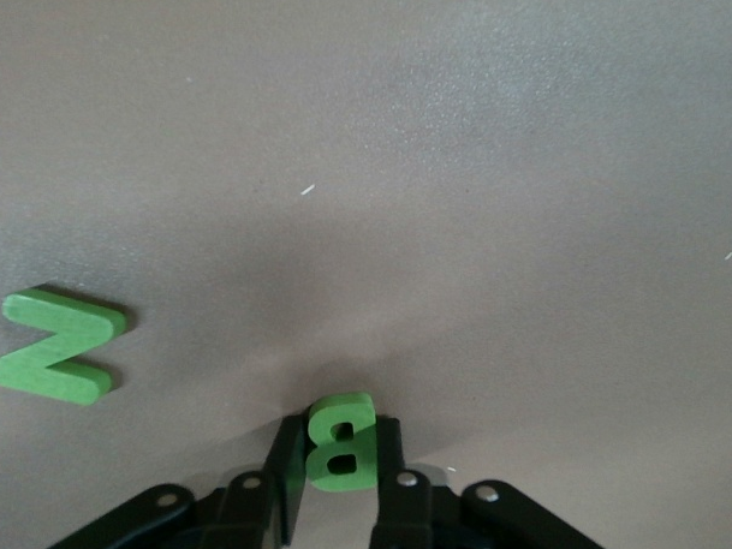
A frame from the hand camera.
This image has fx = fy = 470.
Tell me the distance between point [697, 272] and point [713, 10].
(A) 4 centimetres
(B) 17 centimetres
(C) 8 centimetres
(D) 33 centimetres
C
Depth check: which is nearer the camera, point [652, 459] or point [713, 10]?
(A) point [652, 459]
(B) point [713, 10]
B
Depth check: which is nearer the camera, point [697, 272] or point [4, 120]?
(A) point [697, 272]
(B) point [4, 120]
B
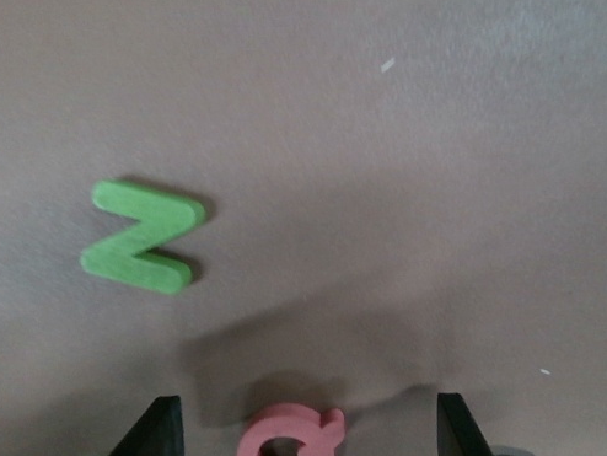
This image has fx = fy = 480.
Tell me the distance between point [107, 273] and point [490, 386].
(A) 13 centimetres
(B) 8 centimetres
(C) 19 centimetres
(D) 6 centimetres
A
